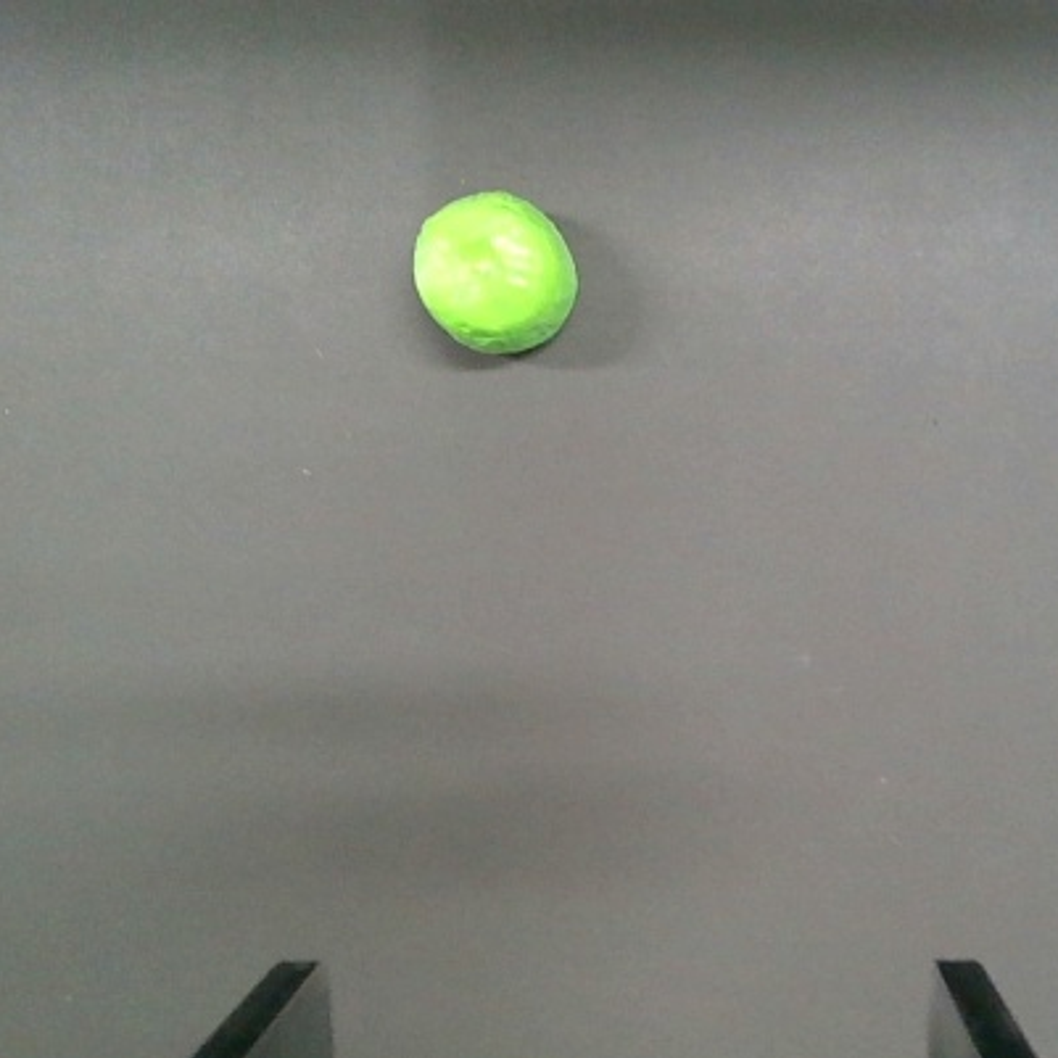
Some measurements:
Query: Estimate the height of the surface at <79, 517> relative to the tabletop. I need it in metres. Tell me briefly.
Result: It's 0.000 metres up.
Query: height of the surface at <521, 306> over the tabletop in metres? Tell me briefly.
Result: Its height is 0.056 metres.
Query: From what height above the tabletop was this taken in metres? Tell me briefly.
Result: The camera is at 0.551 metres.
